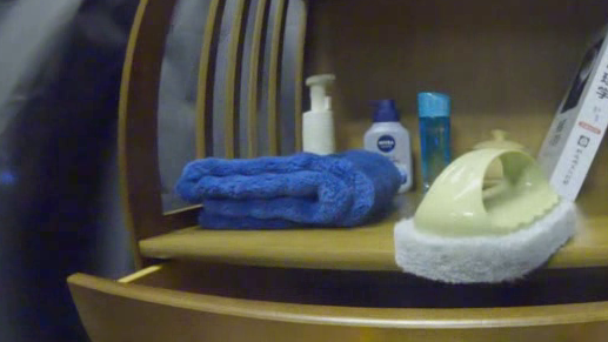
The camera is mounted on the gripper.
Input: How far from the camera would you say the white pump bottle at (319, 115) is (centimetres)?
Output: 52.0
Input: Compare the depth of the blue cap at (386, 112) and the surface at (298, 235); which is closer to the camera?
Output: surface at (298, 235)
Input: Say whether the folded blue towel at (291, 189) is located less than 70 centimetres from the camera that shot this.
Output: yes
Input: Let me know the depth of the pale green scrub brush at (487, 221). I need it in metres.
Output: 0.150
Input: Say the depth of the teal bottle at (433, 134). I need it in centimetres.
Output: 44.3
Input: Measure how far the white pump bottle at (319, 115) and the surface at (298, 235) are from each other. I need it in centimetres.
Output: 27.7
